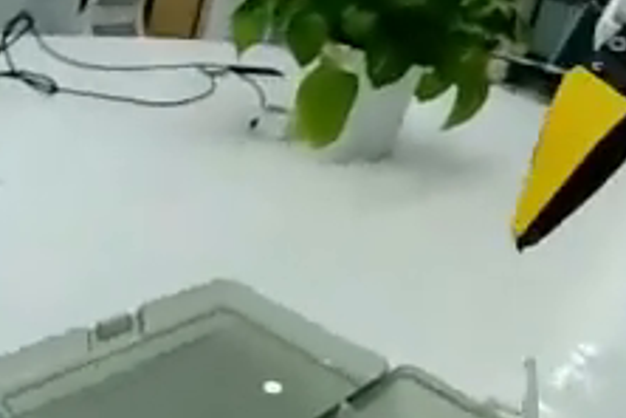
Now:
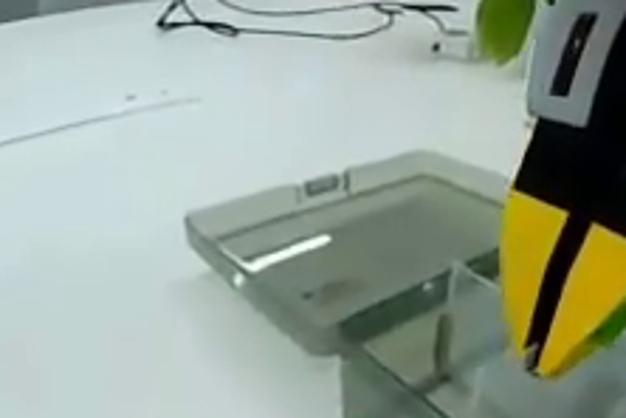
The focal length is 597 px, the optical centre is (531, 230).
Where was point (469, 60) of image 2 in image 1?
[286, 142]
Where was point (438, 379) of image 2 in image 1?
out of view
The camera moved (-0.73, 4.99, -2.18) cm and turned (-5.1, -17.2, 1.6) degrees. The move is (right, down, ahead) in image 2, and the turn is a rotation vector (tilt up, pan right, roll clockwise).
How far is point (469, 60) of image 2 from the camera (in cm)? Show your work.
In image 1: (286, 142)
Lens distortion: too large to triangulate
Estimated depth ≈ 73.7 cm
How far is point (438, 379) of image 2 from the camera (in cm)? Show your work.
In image 1: out of view, so can't triangulate
Estimated depth ≈ 22.8 cm
